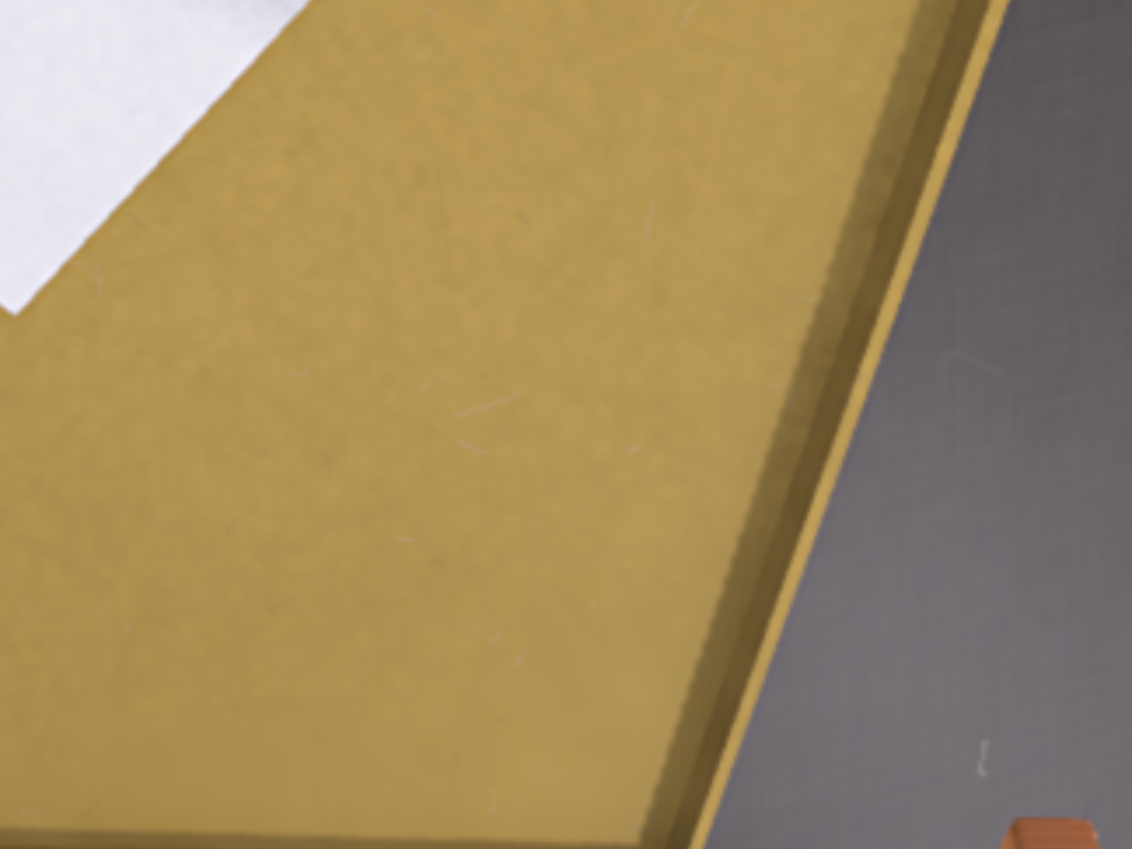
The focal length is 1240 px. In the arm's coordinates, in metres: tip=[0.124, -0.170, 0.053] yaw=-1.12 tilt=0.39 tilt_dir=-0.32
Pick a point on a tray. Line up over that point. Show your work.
Tray: at (347, 417)
Going straight down, the gripper lands at: (376, 464)
Error right in the picture: about -0.004 m
Error up in the picture: about 0.008 m
Picture right, in the arm's axes = (cos(yaw), sin(yaw)) = (cos(-1.12), sin(-1.12)) = (0.436, -0.900)
Picture up, in the arm's axes = (-sin(yaw), cos(yaw)) = (0.900, 0.436)
Move = error right * picture right + error up * picture up = -0.004 * (0.436, -0.900) + 0.008 * (0.900, 0.436) = (0.005, 0.007) m
Goal = tip + move = (0.124, -0.170) + (0.005, 0.007) = (0.129, -0.163) m
Length of the move = sqrt(0.005^2 + 0.007^2) = 0.009 m
Lined up before the move (within 0.02 m)? 0.009 < 0.02, so yes
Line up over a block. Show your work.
Block: at (22, 54)
Going straight down, the gripper lands at: (376, 464)
Error right in the picture: about -0.036 m
Error up in the picture: about 0.063 m
Picture right, in the arm's axes = (cos(yaw), sin(yaw)) = (cos(-1.12), sin(-1.12)) = (0.436, -0.900)
Picture up, in the arm's axes = (-sin(yaw), cos(yaw)) = (0.900, 0.436)
Move = error right * picture right + error up * picture up = -0.036 * (0.436, -0.900) + 0.063 * (0.900, 0.436) = (0.041, 0.060) m
Goal = tip + move = (0.124, -0.170) + (0.041, 0.060) = (0.165, -0.110) m
Length of the move = sqrt(0.041^2 + 0.060^2) = 0.073 m
Lined up before the move (within 0.02 m)? 0.073 >= 0.02, so no
